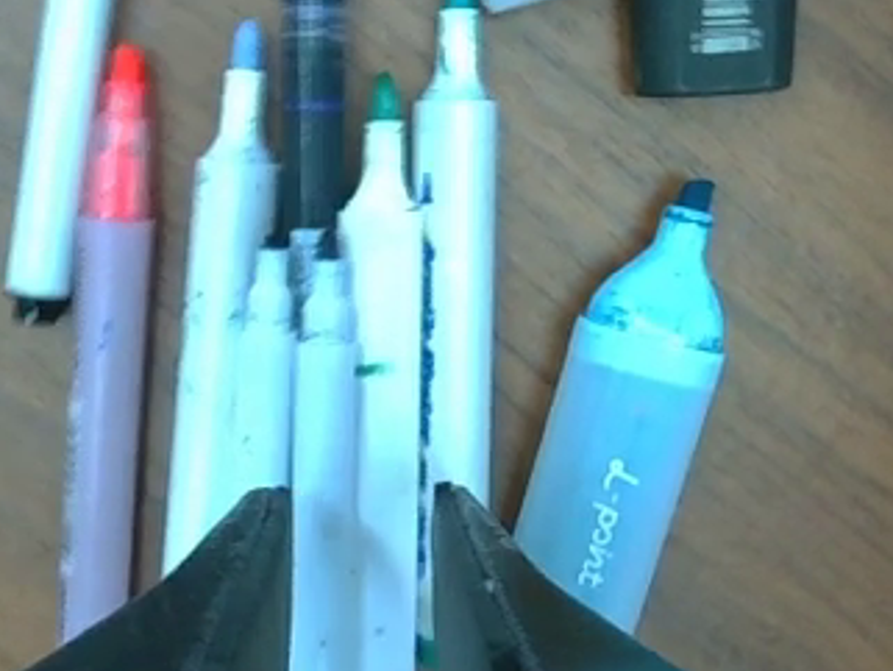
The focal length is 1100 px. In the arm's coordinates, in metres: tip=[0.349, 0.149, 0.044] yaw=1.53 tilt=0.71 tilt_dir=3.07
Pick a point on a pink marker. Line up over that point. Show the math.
Pink marker: at (112, 271)
Going straight down, the gripper lands at: (354, 474)
Offset right in the picture ~ -0.037 m
Offset up in the picture ~ 0.031 m
Picture right, in the arm's axes = (cos(yaw), sin(yaw)) = (cos(1.53), sin(1.53)) = (0.041, 0.999)
Picture up, in the arm's axes = (-sin(yaw), cos(yaw)) = (-0.999, 0.041)
Move = offset right * picture right + offset up * picture up = -0.037 * (0.041, 0.999) + 0.031 * (-0.999, 0.041) = (-0.032, -0.036) m
Goal = tip + move = (0.349, 0.149) + (-0.032, -0.036) = (0.317, 0.113) m
Length of the move = sqrt((-0.032)**2 + (-0.036)**2) = 0.048 m
Lined up before the move (within 0.02 m)? 0.048 >= 0.02, so no
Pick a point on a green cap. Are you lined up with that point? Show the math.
Green cap: at (385, 96)
Going straight down, the gripper lands at: (354, 474)
Offset right in the picture ~ 0.005 m
Offset up in the picture ~ 0.057 m
Picture right, in the arm's axes = (cos(yaw), sin(yaw)) = (cos(1.53), sin(1.53)) = (0.041, 0.999)
Picture up, in the arm's axes = (-sin(yaw), cos(yaw)) = (-0.999, 0.041)
Move = offset right * picture right + offset up * picture up = 0.005 * (0.041, 0.999) + 0.057 * (-0.999, 0.041) = (-0.057, 0.007) m
Goal = tip + move = (0.349, 0.149) + (-0.057, 0.007) = (0.292, 0.156) m
Length of the move = sqrt((-0.057)**2 + 0.007**2) = 0.057 m
Lined up (within 0.02 m)? 0.057 >= 0.02, so no
